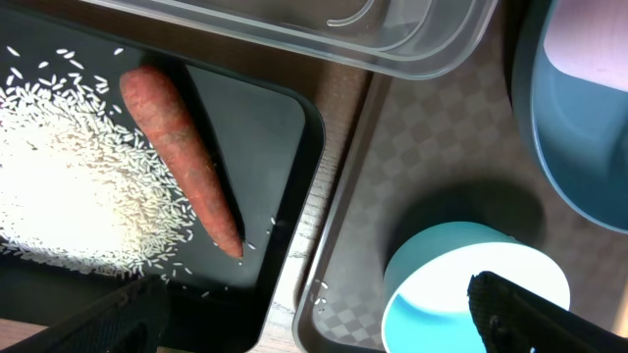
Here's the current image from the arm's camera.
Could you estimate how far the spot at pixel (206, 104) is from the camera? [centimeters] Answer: Relative to the camera, the spot at pixel (206, 104) sits at a depth of 19.1 centimeters.
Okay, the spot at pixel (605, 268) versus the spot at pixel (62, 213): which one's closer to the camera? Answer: Of the spot at pixel (62, 213) and the spot at pixel (605, 268), the one nearer the lens is the spot at pixel (62, 213).
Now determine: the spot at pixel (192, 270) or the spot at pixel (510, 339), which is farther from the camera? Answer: Measured from the camera, the farther of the spot at pixel (192, 270) and the spot at pixel (510, 339) is the spot at pixel (192, 270).
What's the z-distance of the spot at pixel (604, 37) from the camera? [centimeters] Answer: The image puts the spot at pixel (604, 37) at a depth of 13.6 centimeters.
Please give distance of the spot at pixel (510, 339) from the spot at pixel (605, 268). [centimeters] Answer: As the crow flies, the spot at pixel (510, 339) to the spot at pixel (605, 268) is 25.6 centimeters.
